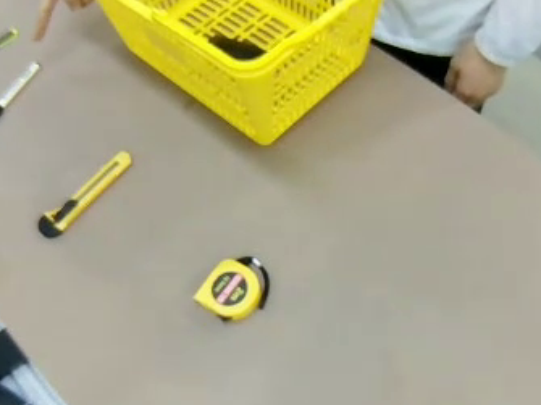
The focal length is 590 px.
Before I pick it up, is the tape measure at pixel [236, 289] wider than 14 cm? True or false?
false
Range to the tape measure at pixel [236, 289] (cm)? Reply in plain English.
Estimated at 61 cm.
